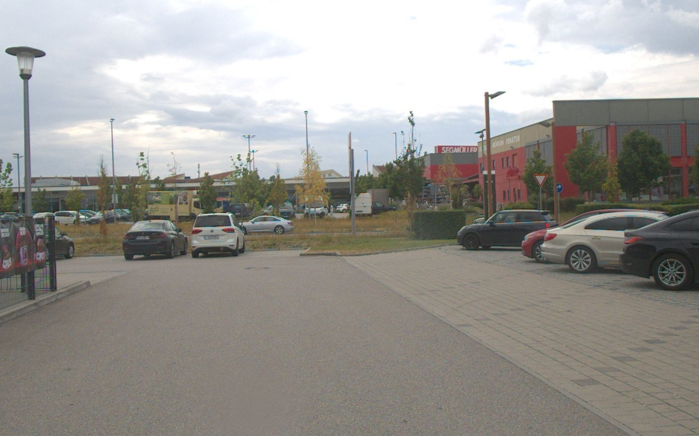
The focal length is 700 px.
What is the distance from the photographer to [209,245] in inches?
1032

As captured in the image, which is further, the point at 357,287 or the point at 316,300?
the point at 357,287

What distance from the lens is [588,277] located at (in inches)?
603

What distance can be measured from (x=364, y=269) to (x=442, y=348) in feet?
35.0

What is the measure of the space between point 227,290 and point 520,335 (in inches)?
255

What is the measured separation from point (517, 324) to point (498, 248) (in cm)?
1684

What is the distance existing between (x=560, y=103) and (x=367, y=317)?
70.0m

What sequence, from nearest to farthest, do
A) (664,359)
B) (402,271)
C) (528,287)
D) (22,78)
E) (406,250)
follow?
(664,359), (22,78), (528,287), (402,271), (406,250)

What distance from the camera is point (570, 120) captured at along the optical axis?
75.0 m

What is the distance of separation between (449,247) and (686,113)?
60655mm

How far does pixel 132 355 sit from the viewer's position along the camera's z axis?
23.4 ft

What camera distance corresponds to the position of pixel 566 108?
75023 mm

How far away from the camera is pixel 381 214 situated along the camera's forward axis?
7218 cm

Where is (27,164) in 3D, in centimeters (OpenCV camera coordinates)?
(-554, -89, 1187)

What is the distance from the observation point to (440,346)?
7938mm

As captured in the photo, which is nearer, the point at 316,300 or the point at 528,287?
the point at 316,300

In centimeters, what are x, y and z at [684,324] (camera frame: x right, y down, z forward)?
(437, 133, 916)

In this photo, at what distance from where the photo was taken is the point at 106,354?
7.37 meters

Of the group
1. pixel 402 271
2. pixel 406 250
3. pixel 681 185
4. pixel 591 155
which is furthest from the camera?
pixel 681 185

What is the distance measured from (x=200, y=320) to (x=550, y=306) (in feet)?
17.7

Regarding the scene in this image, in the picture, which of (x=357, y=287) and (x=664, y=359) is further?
(x=357, y=287)

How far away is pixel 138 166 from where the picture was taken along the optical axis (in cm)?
3504

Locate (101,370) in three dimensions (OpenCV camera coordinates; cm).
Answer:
(-236, 139, 662)
